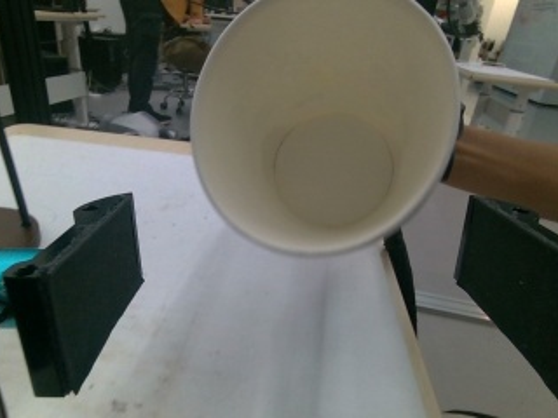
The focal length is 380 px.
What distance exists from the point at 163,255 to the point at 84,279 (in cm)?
25.3

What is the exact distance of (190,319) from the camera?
254 mm

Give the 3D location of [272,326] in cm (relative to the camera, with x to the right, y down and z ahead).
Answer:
(-0.5, 8.0, 25.8)

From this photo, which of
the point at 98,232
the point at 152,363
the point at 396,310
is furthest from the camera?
the point at 396,310

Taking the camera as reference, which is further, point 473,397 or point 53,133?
point 473,397

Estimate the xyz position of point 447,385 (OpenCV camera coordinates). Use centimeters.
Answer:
(39.8, 42.0, 90.9)

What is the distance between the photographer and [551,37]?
4.302 metres

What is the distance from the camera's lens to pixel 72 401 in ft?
0.626

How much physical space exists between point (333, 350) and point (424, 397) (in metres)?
0.057

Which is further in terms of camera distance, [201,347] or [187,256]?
[187,256]

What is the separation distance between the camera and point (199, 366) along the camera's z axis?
22.1 centimetres

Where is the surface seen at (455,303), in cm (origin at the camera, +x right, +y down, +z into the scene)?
(53.5, 28.9, 116.7)

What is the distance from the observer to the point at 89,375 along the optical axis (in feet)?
0.675

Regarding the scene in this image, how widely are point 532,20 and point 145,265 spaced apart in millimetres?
5488

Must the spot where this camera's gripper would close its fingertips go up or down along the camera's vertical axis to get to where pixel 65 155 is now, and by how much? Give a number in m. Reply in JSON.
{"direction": "up", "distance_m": 0.077}

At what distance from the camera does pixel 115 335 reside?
0.766ft

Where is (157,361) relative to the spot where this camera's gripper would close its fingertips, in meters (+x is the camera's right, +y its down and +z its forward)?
(-0.077, 0.083, 0.106)

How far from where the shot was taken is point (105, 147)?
527 millimetres

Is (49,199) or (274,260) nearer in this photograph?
(274,260)

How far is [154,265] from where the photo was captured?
30.2cm

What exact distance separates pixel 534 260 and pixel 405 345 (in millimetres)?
200

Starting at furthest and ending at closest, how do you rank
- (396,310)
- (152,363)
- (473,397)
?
(473,397), (396,310), (152,363)

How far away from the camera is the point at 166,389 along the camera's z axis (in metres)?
0.205

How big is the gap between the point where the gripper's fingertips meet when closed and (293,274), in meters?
0.206

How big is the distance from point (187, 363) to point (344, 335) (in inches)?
4.15

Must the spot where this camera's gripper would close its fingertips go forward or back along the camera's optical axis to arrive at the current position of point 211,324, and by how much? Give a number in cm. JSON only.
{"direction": "forward", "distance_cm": 13.9}

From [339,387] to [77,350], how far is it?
18.5 centimetres
